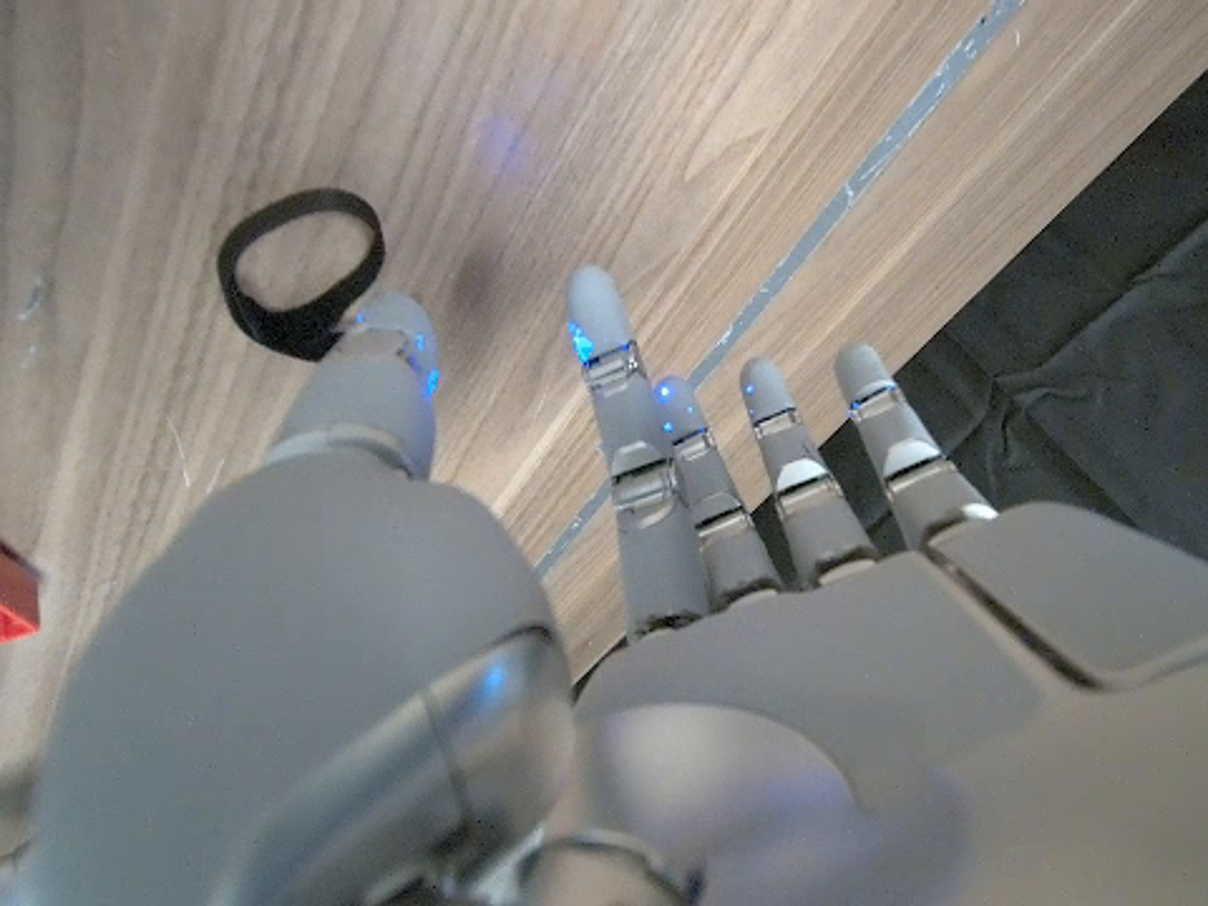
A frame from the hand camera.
Give me the longest visible dimension of the dark strap.
A: 51 millimeters B: 449 millimeters C: 217 millimeters D: 105 millimeters
A
